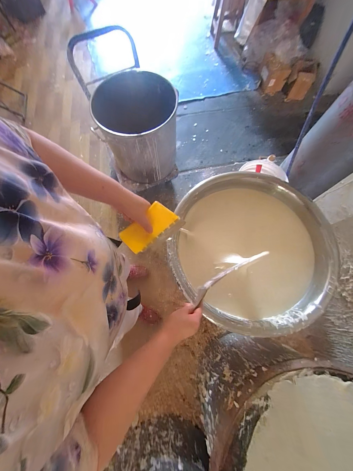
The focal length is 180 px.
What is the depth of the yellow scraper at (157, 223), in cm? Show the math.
Edges: (127, 246), (169, 209)
True size ≈ 14.9 cm
Apparent size = √((169 - 127)² + (246 - 209)²) = 56 px
Depth = focal length × true size / apparent size = 180 × 14.9 / 56 = 47.9 cm
